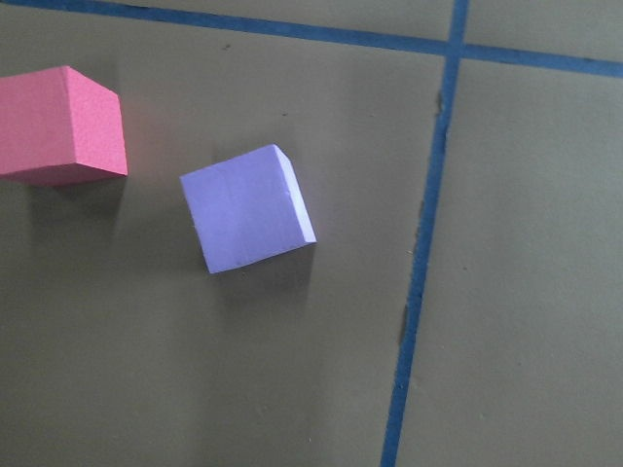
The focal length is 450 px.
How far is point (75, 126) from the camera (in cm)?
27.3
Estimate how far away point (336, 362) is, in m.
0.32
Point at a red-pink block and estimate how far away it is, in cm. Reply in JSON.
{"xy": [58, 125], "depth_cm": 27.1}
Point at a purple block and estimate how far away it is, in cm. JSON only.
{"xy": [249, 207], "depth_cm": 25.9}
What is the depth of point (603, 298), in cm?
29.9
